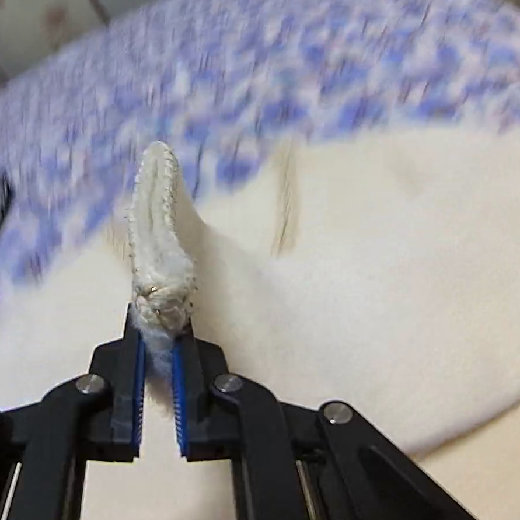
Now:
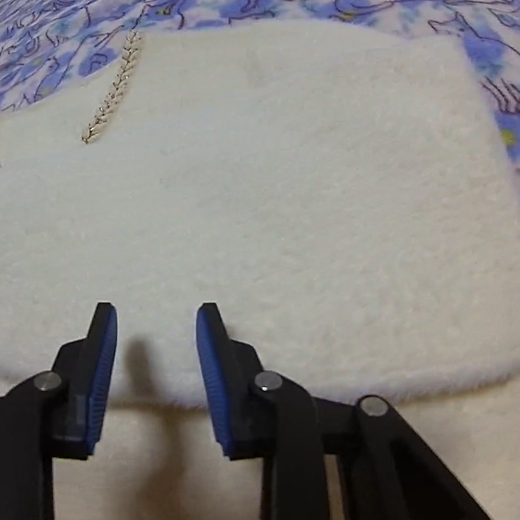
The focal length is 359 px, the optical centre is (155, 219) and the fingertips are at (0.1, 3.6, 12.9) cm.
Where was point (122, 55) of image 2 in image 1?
[272, 165]
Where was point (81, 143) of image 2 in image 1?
[274, 257]
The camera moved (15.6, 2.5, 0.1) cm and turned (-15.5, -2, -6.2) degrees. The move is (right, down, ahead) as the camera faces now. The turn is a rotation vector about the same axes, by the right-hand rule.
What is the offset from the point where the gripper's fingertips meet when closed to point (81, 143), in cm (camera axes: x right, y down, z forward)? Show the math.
Match in image 1: (274, 257)
Lens distortion: small
Corrected for the turn = (274, 257) rotated by (15.5, 2, 6.2) degrees = (289, 173)
Shift in x = 289 - 81 = 208 px
Pixels from centre = 289 - 155 = 134 px
Depth = (focal length * move right - pixels from centre * move ahead) / shift = (359 * 15.6 - 134 * 0.1) / 208 = (5600.4 - 13.4) / 208 = 5587 / 208 = 26.9 cm
Right of the camera ≈ -5.8 cm
Down from the camera ≈ -5.9 cm
From the fingertips = (right, down, depth) - fingertips = (-5.8, -5.9, 26.9) - (0.1, 3.6, 12.9) = (-5.9, -9.5, 14.0) cm
Between the fingers? no
